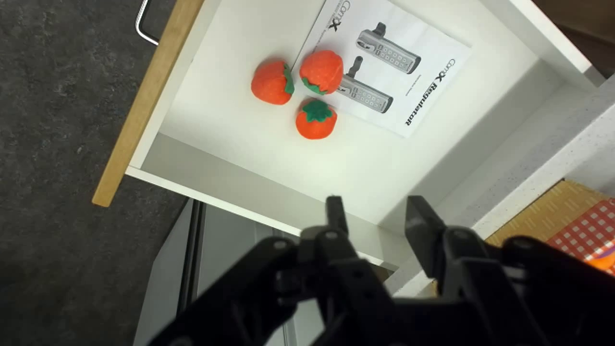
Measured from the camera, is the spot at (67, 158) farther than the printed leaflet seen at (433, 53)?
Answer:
yes
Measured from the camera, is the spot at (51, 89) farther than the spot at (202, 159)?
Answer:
yes
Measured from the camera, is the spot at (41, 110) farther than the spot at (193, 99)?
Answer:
yes
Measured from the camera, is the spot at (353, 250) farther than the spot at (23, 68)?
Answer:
no
